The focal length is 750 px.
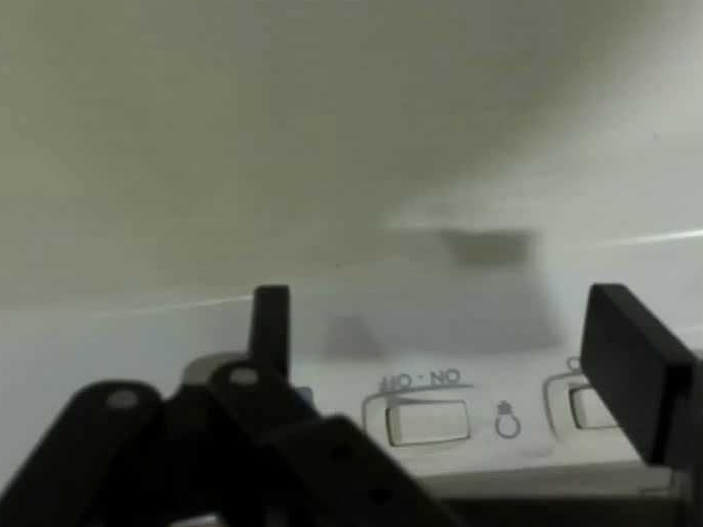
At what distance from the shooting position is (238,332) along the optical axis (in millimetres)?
214

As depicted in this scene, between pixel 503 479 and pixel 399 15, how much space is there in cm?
11.6

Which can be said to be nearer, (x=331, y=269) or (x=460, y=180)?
(x=460, y=180)

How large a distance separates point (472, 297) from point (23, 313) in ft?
0.436

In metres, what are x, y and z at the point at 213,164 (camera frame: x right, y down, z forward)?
(-0.034, -0.025, 0.183)

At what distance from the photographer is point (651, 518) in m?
0.095

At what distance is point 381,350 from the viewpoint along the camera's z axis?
0.208 meters

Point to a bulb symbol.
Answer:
[506,419]

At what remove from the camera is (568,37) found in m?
0.163

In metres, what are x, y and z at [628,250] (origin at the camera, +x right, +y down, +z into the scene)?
(0.076, -0.004, 0.210)

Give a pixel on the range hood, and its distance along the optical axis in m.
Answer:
(110, 92), 0.165 m

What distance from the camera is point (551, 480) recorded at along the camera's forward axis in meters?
0.192

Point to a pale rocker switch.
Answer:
(428, 421)

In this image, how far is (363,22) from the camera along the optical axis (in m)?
0.157

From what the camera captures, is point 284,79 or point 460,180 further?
point 460,180

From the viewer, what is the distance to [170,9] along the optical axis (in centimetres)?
15.0

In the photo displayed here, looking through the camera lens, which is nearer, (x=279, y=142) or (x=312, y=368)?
(x=279, y=142)

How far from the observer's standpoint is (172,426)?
0.377 feet

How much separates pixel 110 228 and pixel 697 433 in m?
0.148

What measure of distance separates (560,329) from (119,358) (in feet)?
0.409
